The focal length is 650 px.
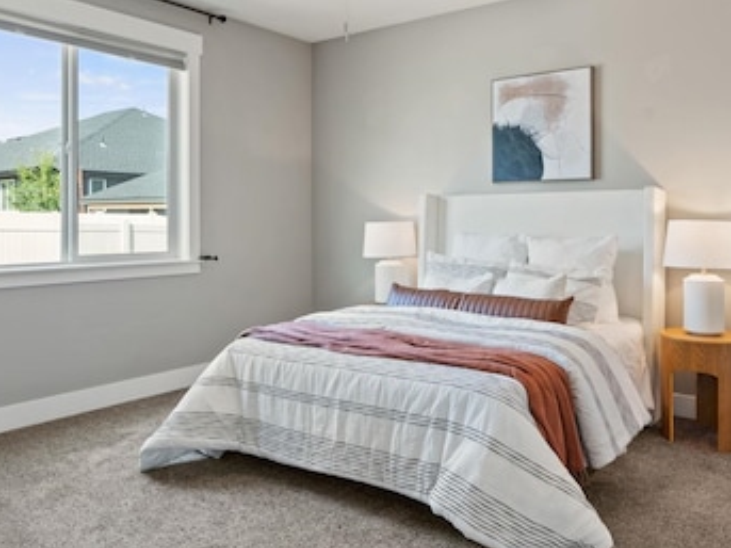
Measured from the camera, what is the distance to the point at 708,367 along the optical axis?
3.13 m

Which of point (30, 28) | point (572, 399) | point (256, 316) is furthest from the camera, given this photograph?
point (256, 316)

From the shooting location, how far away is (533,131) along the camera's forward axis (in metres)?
4.18

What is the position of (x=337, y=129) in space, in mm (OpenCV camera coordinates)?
(-212, -1206, 5321)

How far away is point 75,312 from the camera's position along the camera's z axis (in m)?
4.12

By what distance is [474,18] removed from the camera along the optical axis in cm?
445

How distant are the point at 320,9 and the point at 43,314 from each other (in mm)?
2667

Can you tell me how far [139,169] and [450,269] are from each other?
221 centimetres

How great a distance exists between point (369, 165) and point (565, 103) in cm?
170

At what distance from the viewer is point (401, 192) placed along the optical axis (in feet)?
16.3

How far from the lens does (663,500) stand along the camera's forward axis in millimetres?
2617

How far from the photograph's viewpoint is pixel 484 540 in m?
2.18

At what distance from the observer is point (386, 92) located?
497 centimetres

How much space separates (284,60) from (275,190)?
3.48ft

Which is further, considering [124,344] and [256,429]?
[124,344]

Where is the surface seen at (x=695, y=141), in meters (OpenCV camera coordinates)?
(1.94, -0.77, 3.56)

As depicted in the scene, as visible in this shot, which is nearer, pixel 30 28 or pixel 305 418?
pixel 305 418

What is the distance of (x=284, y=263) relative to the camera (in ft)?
17.5

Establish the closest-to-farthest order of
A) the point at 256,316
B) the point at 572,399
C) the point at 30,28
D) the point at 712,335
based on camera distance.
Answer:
the point at 572,399 < the point at 712,335 < the point at 30,28 < the point at 256,316

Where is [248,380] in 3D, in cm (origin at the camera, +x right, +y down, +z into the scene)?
(-51, 47, 302)

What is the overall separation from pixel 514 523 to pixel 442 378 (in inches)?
22.6

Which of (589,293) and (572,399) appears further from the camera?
(589,293)

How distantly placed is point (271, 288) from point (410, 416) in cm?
296
